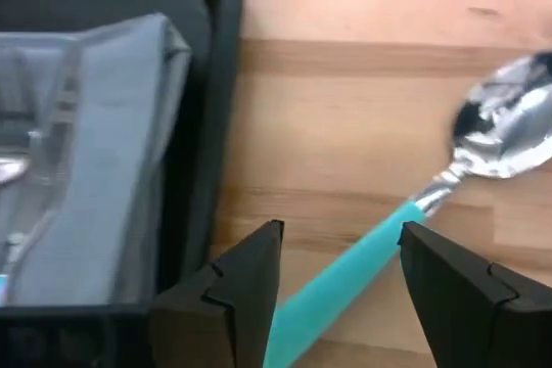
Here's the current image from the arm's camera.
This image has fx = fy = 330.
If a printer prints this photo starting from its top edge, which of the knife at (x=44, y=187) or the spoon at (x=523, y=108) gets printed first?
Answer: the spoon
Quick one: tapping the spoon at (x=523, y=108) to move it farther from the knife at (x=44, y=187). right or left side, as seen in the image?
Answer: left
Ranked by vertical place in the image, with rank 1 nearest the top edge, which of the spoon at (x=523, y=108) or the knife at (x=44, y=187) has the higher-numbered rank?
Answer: the knife
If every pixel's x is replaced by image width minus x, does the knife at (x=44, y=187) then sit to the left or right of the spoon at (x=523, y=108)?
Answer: right
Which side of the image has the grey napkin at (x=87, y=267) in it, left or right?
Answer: left
